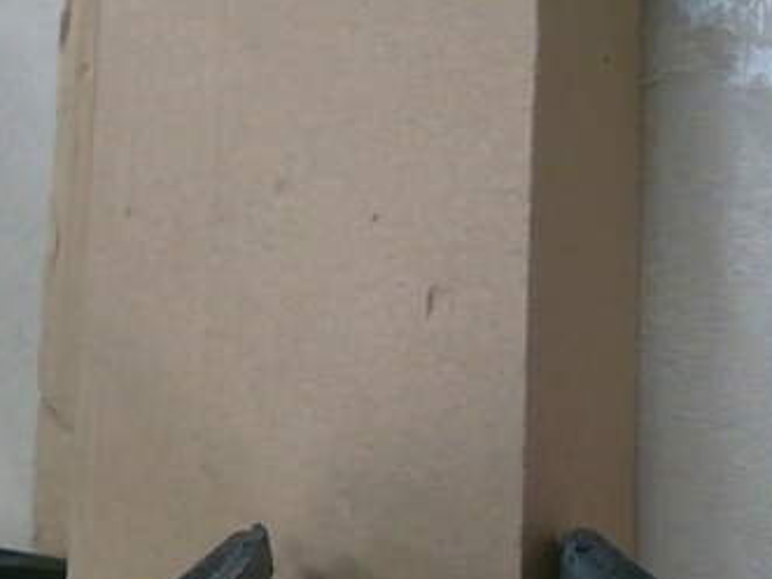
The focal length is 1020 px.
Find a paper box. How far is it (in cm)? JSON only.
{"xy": [355, 194], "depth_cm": 15.9}
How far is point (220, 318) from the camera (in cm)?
17.1
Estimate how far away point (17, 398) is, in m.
0.278
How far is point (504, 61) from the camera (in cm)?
14.8
